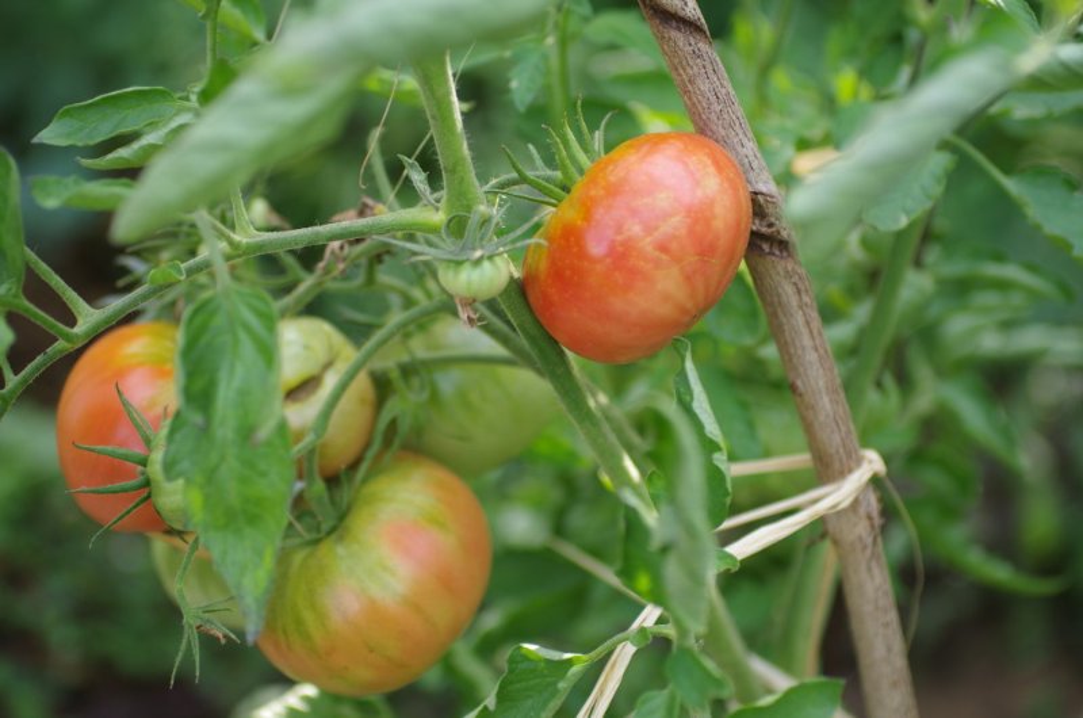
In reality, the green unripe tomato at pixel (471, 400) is 5 cm wide.
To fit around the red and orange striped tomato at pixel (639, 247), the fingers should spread 6 cm.
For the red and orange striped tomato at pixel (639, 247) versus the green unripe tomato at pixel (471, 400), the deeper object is the green unripe tomato.
